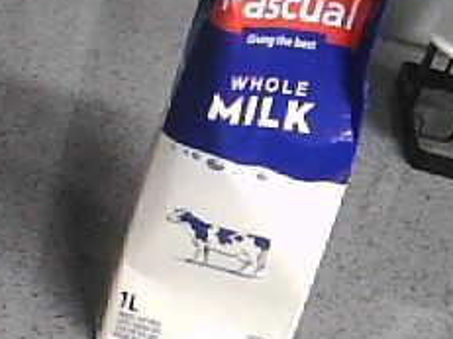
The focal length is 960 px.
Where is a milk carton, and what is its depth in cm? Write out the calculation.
Location: (253, 149)
Edge pixels: (177, 82), (357, 135)
Apparent size = sqrt((357 - 177)^2 + (135 - 82)^2) = 188 px
Physical size: about 6.3 cm
Depth = focal length * physical size / apparent size = 960 * 6.3 / 188 = 32.2 cm
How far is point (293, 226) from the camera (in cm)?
33.6
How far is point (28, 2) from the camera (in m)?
0.613
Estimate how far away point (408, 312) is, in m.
0.461
